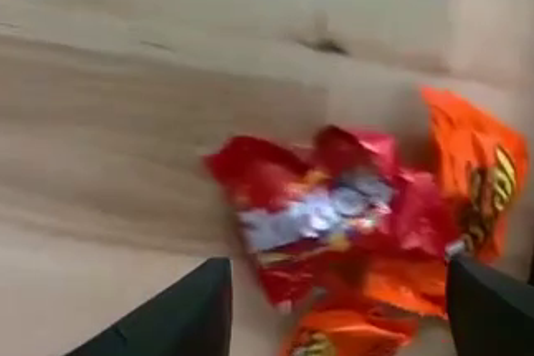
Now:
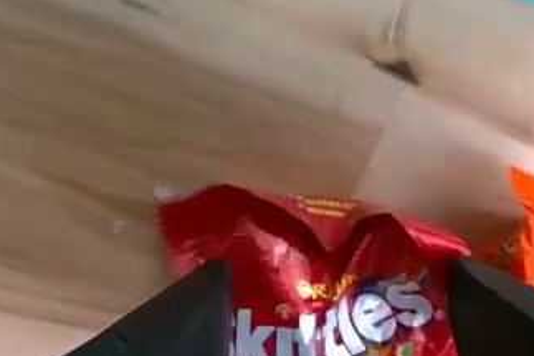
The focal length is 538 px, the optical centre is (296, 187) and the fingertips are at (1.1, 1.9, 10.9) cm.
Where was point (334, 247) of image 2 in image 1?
[311, 162]
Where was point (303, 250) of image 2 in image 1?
[291, 169]
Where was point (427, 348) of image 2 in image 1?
[394, 218]
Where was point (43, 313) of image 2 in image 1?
[147, 244]
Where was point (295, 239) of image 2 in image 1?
[286, 163]
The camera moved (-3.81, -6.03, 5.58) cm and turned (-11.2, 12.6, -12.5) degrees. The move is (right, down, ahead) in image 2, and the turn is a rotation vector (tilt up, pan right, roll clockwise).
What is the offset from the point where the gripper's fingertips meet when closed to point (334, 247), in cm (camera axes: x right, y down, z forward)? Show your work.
Match in image 1: (311, 162)
Lens distortion: small
With the camera's turn undone = (311, 162) rotated by (11.2, -12.6, 12.5) degrees = (208, 44)
Disparity in y = 44 - 247 = -203 px
Pixels from centre = 44 - 187 = -143 px
Depth = (focal length × move down - pixels from centre × move ahead) / disparity = (538 × (-6.03) - (-143) × 5.58) / (-203) = (-3244.14 - (-797.94)) / (-203) = -2446.2 / (-203) = 12.1 cm
Right of the camera = (x - centre x) × depth / focal length = (334 - 296) × 12.1 / 538 = 0.9 cm
Down from the camera = (y - centre y) × depth / focal length = (247 - 187) × 12.1 / 538 = 1.3 cm
Offset = (right, down, depth) - fingertips = (0.9, 1.3, 12.1) - (1.1, 1.9, 10.9) = (-0.2, -0.6, 1.2) cm
Between the fingers? maybe
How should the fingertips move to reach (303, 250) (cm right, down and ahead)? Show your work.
Match in image 1: (291, 169)
Lens distortion: small
With the camera's turn undone = (291, 169) rotated by (11.2, -12.6, 12.5) degrees = (186, 46)
Disparity in y = 46 - 250 = -204 px
Pixels from centre = 46 - 187 = -141 px
Depth = (focal length × move down - pixels from centre × move ahead) / disparity = (538 × (-6.03) - (-141) × 5.58) / (-204) = (-3244.14 - (-786.78)) / (-204) = -2457.36 / (-204) = 12.0 cm
Right of the camera = (x - centre x) × depth / focal length = (303 - 296) × 12.0 / 538 = 0.2 cm
Down from the camera = (y - centre y) × depth / focal length = (250 - 187) × 12.0 / 538 = 1.4 cm
Offset = (right, down, depth) - fingertips = (0.2, 1.4, 12.0) - (1.1, 1.9, 10.9) = (-0.9, -0.5, 1.1) cm
Between the fingers? maybe
